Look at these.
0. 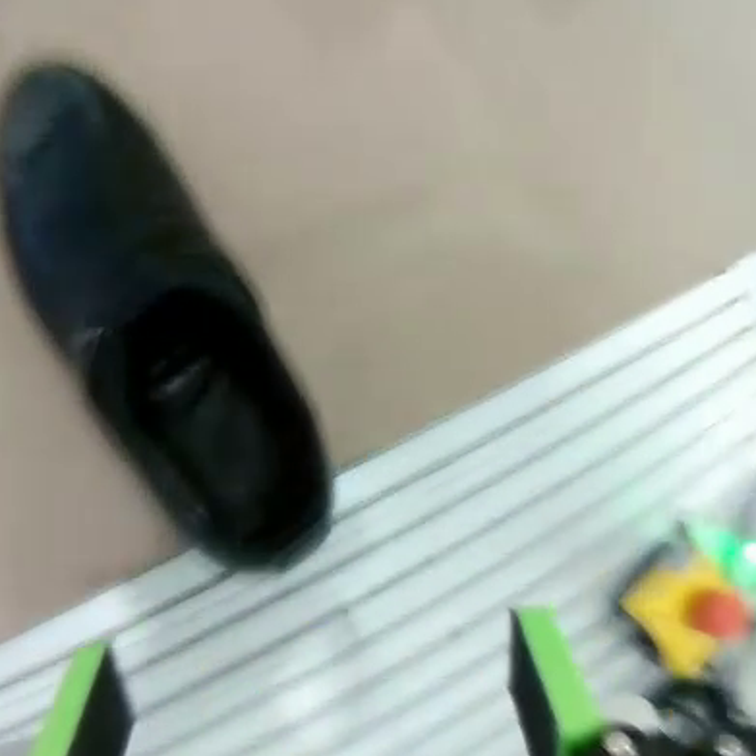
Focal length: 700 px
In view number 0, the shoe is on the left.
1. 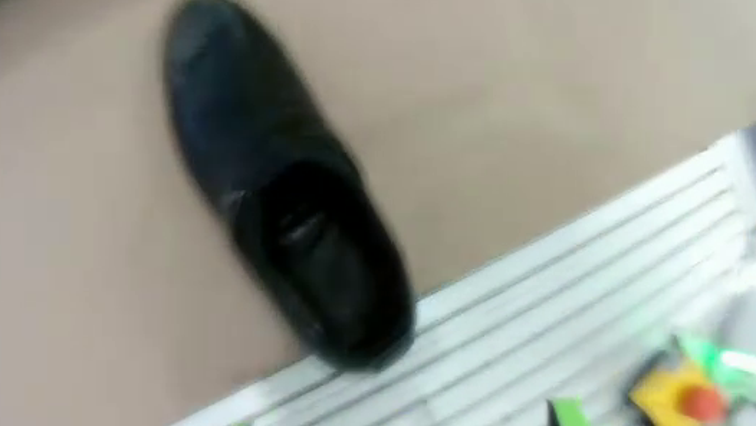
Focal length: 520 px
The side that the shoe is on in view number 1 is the left.
